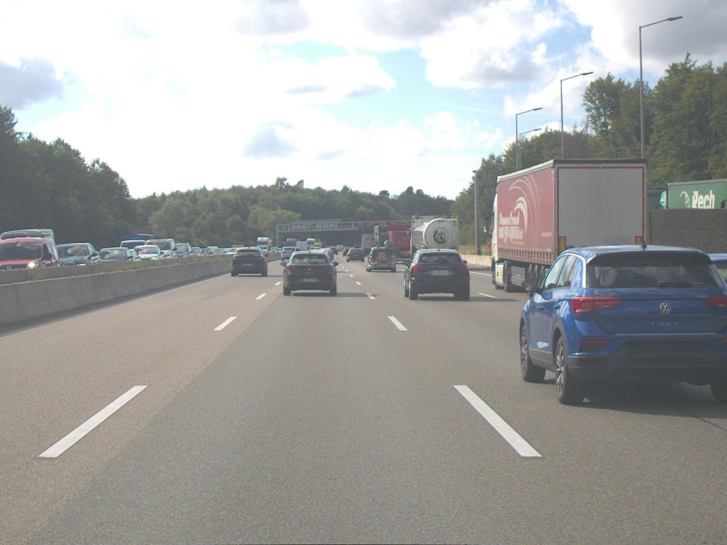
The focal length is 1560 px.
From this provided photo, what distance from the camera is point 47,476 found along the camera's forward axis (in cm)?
1039

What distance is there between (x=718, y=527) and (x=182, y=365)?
12183 mm

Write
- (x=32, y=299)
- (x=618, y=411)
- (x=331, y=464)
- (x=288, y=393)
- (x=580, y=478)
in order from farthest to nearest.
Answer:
(x=32, y=299) > (x=288, y=393) > (x=618, y=411) > (x=331, y=464) > (x=580, y=478)

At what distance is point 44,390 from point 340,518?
8.64 metres

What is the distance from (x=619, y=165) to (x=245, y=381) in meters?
25.5

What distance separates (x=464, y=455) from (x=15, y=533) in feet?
13.5

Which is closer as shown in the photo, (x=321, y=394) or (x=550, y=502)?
(x=550, y=502)

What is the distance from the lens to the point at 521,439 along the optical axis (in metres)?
12.4

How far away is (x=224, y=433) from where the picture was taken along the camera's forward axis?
12.8 m

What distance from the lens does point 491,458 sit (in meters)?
11.4

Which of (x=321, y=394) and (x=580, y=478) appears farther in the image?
(x=321, y=394)

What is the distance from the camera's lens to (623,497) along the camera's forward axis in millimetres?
9622

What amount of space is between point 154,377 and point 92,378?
0.73 m

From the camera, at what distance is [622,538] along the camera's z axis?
27.3 ft

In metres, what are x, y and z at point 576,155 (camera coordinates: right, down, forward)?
(5.66, -3.10, 41.44)

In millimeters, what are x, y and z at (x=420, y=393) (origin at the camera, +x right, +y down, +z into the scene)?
(606, 1268, 16515)

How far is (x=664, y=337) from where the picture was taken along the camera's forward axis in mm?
13237

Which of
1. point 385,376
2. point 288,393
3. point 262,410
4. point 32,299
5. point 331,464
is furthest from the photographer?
point 32,299

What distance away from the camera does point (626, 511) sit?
9089 millimetres

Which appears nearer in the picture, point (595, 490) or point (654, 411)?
point (595, 490)

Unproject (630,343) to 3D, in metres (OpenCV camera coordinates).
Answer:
(2.27, 0.60, 13.26)

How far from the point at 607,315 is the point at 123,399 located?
5.03 meters

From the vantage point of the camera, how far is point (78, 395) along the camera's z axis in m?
16.2
